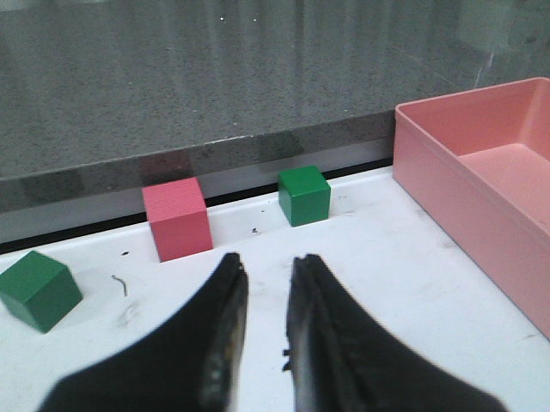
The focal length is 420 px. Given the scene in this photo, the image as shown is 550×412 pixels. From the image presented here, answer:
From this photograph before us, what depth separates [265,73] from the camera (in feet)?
2.040

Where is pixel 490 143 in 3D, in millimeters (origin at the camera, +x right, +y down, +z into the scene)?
(308, -62, 610)

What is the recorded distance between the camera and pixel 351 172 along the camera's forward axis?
1.914 ft

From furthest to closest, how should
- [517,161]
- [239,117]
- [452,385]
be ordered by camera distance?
[517,161], [239,117], [452,385]

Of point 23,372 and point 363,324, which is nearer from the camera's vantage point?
point 363,324

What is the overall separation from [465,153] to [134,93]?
46.8 centimetres

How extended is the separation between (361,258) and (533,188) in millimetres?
268

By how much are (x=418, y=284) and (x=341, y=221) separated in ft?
0.383

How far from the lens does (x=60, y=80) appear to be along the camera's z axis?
60.2 cm

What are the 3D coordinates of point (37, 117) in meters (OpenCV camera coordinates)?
(-0.291, -0.085, 0.520)

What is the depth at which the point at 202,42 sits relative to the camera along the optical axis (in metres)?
0.722

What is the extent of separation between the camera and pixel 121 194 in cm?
47.8

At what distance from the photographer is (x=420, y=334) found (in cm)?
38.9

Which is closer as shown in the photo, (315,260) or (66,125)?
(315,260)

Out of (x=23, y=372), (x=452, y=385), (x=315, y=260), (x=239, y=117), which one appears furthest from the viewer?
(x=239, y=117)

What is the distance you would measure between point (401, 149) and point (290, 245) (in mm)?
187

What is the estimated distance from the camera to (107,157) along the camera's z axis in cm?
45.1

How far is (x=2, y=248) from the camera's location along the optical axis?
18.66 inches

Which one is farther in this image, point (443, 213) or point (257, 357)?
point (443, 213)

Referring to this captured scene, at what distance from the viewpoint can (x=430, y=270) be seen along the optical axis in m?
0.446

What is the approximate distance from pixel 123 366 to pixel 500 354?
39.7 cm

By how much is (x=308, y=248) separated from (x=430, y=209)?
0.156 metres

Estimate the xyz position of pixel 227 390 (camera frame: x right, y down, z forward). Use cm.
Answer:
(-0.9, 3.8, 7.9)
